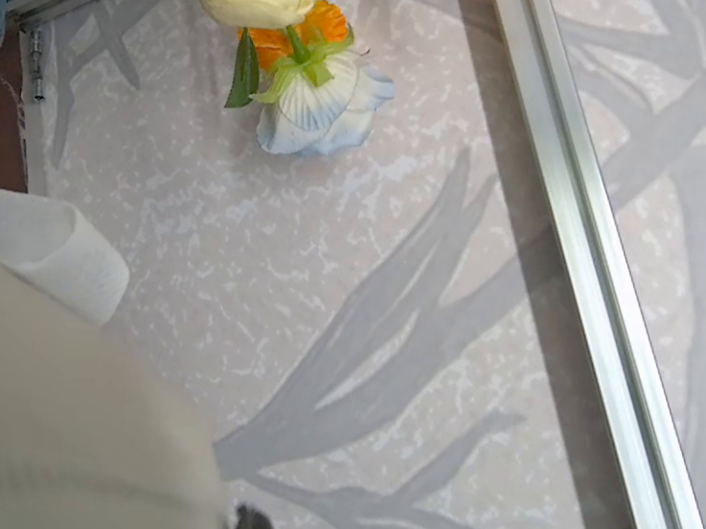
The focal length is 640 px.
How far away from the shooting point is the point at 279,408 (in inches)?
18.48

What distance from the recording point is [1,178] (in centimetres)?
45.1

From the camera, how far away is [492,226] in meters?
0.441

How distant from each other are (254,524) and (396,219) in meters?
0.369

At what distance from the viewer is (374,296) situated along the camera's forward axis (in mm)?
457

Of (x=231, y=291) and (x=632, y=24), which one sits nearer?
(x=632, y=24)

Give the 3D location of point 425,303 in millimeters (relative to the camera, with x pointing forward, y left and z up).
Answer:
(449, -43, -22)

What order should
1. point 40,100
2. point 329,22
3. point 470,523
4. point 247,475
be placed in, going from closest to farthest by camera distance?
point 329,22, point 470,523, point 247,475, point 40,100

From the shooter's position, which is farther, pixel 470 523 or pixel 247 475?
pixel 247 475

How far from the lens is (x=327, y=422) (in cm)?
46.1

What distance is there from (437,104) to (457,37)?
45mm

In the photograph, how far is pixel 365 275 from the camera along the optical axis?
45.9 cm

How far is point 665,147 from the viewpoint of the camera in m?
0.419

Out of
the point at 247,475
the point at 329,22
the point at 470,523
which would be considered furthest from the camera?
the point at 247,475

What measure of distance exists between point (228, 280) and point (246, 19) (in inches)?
10.73

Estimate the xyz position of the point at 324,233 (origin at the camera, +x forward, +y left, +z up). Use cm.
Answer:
(46.7, 2.3, 2.1)

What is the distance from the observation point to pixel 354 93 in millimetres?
386

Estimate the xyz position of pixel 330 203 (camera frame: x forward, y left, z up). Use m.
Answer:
(0.467, 0.019, 0.042)

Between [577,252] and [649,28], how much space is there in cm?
14.3

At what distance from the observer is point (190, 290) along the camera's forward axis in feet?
1.602

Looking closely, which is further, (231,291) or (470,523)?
(231,291)

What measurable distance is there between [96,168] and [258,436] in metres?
0.240

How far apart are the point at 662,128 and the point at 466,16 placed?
0.135 metres
